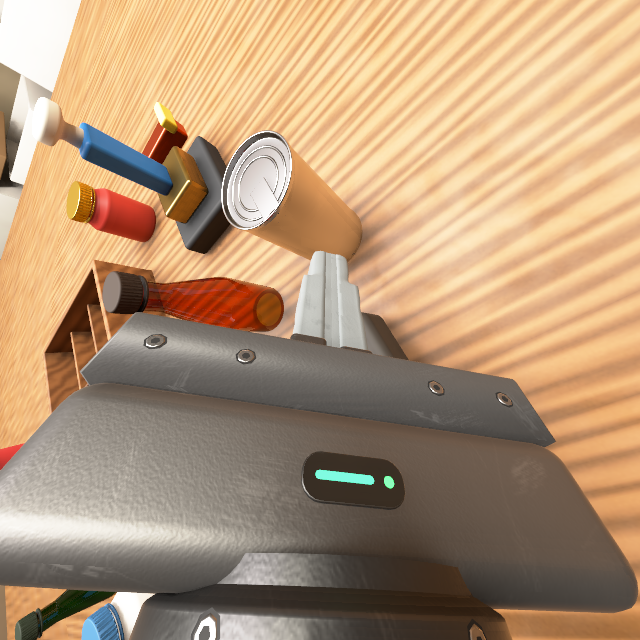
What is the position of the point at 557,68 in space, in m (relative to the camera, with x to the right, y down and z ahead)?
(0.160, -0.169, 0.167)

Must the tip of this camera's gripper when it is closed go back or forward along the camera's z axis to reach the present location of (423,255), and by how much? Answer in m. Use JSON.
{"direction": "forward", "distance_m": 0.056}

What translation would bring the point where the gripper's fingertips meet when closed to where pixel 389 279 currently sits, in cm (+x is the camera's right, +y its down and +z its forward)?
(5.7, -0.4, 7.0)

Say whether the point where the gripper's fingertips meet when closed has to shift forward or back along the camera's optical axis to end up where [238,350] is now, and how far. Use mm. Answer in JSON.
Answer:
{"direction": "back", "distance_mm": 89}

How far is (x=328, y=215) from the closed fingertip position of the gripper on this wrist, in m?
0.055

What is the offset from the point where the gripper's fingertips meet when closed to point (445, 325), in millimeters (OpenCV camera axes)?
(95, 36, 45)

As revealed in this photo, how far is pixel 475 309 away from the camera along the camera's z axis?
185 mm

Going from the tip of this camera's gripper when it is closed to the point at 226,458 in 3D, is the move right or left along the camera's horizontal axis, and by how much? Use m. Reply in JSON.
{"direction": "left", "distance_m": 0.020}

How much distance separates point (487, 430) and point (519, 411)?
0.050 ft

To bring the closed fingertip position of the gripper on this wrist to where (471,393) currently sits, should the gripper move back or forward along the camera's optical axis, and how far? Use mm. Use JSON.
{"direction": "back", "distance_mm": 81}

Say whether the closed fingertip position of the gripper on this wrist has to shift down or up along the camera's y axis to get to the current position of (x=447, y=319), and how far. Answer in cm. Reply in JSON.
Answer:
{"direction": "down", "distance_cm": 3.1}

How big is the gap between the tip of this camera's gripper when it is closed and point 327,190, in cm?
6.9

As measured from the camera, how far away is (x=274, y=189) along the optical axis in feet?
0.493

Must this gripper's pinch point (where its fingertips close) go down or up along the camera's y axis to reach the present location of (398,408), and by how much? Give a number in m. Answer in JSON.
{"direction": "down", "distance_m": 0.053}

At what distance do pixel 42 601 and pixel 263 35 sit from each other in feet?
4.424

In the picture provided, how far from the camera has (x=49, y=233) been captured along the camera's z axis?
2.532 ft

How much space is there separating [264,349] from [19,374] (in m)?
1.371

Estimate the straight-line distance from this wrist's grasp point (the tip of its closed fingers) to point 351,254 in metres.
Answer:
0.094

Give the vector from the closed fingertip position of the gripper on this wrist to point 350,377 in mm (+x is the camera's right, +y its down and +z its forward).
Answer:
(4, 46, -87)

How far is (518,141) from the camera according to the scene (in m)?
0.176
